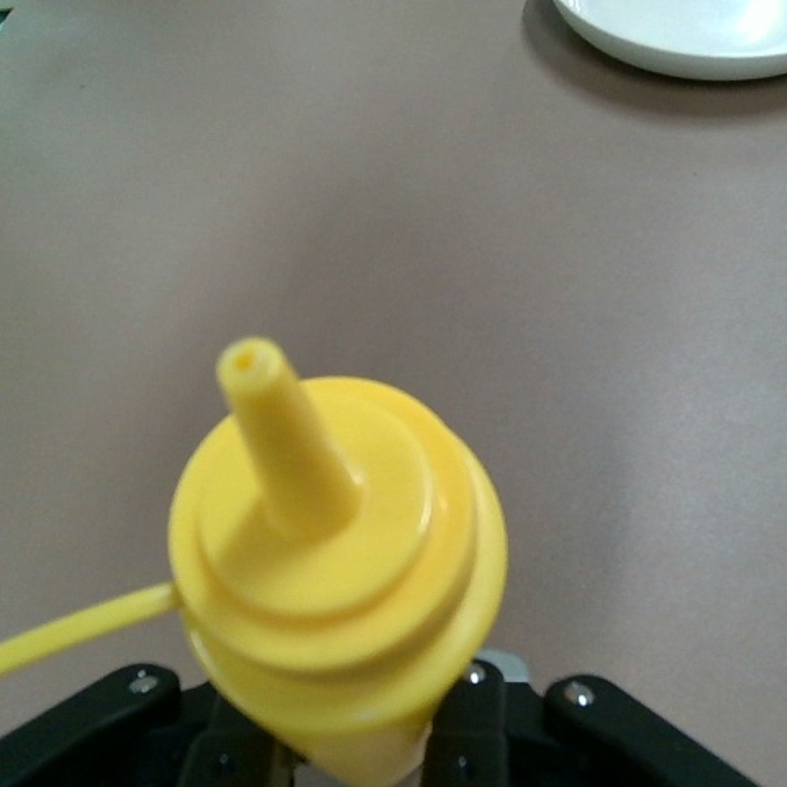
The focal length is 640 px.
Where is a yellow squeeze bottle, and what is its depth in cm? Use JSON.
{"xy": [338, 550], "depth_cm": 8.0}
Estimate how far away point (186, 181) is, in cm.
33.4
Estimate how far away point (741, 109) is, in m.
0.318
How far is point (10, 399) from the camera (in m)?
0.274
